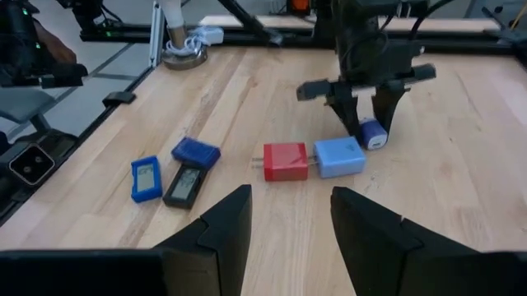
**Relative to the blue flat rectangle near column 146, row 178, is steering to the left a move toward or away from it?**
toward

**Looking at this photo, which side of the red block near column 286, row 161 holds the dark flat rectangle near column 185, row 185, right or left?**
left

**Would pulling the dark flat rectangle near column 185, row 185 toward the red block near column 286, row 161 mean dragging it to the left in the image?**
no

